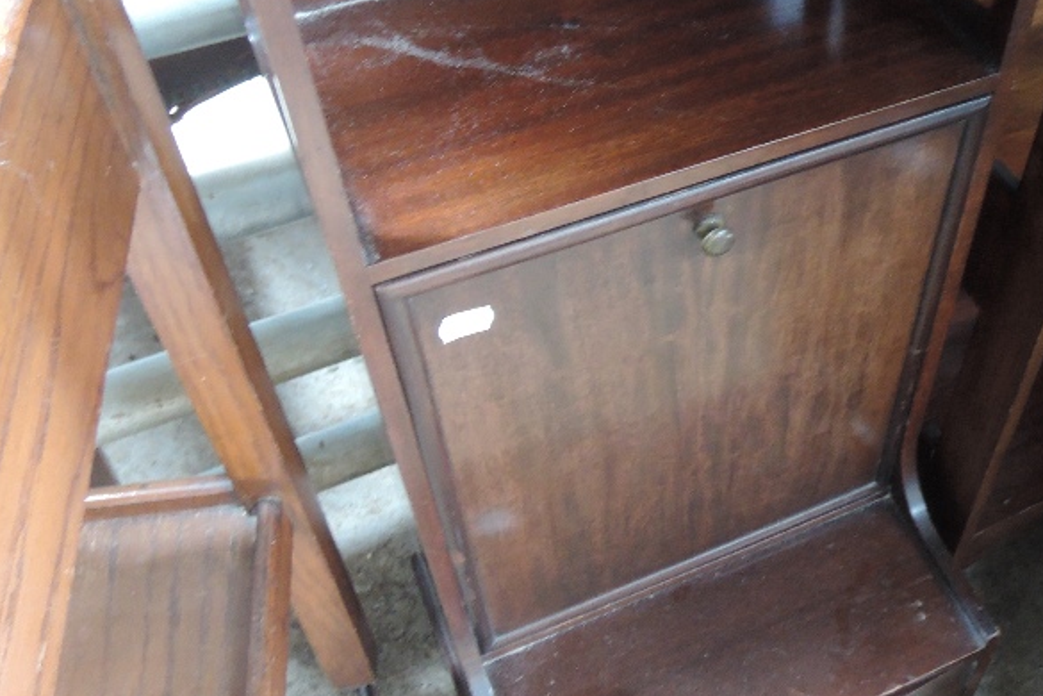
Query: Could you estimate how far the wooden plank located at (188, 263) is from the camera? A rough figure will do. Tell me briefly.
Result: About 102 cm.
Query: So how far away from us is the cabinet back panel located at (680, 379) in this picture? A rough figure will do. Tell me briefly.
Result: 110 cm, roughly.
Query: How long is the cabinet back panel located at (680, 379), measured along its longest visible side? A rough figure will do. Tell me briefly.
Result: close to 44 cm
Query: How far away from the viewer does the cabinet middle shelf located at (619, 74) sit? A rough figure will do. Tell me briefly.
Result: About 98 cm.
